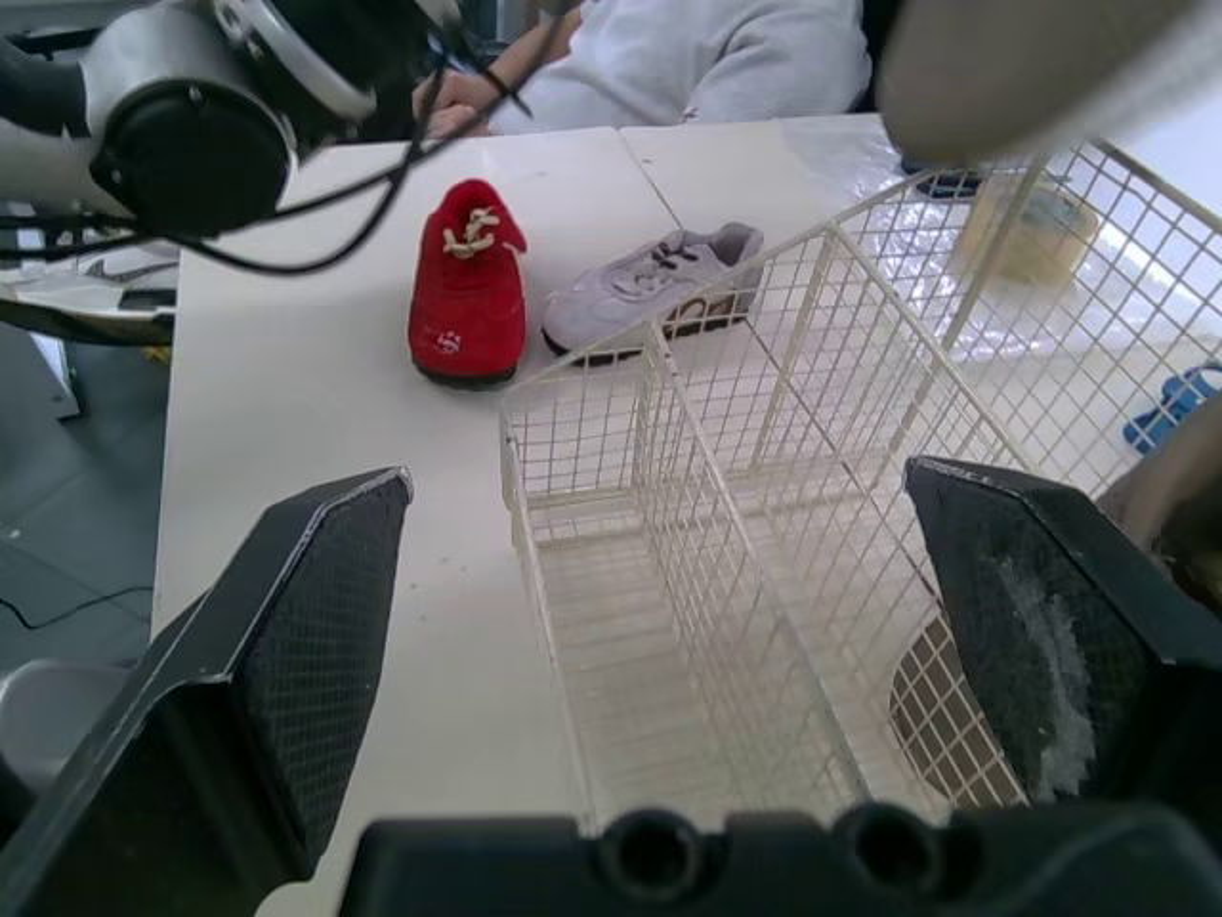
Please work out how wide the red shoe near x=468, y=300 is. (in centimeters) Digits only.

6.5

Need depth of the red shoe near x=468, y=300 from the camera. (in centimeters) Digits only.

45.8

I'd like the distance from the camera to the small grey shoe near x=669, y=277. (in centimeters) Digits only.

47.7

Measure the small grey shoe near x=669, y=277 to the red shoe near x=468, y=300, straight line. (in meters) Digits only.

0.127

